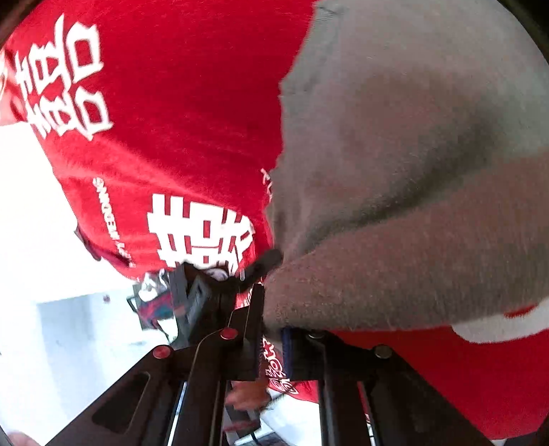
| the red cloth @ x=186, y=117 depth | 26.6 cm |
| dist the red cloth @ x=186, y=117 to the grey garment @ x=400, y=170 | 27.7 cm |
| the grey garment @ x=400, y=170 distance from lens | 11.2 cm |
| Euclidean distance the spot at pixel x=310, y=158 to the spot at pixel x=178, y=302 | 19.6 cm |
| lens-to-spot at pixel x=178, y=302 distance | 19.5 cm |
